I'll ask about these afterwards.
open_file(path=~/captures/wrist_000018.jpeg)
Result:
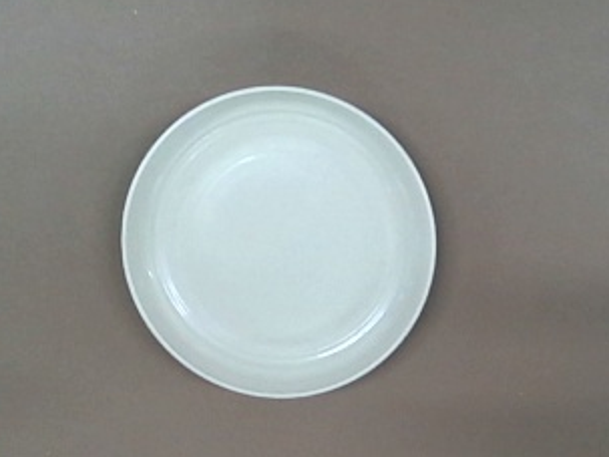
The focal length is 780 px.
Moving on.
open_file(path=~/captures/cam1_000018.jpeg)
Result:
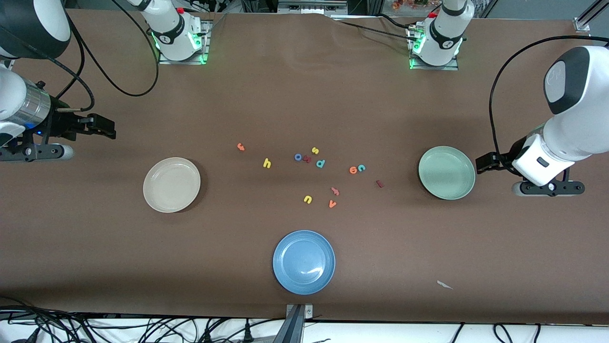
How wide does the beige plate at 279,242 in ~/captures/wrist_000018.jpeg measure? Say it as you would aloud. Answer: Two hundred millimetres
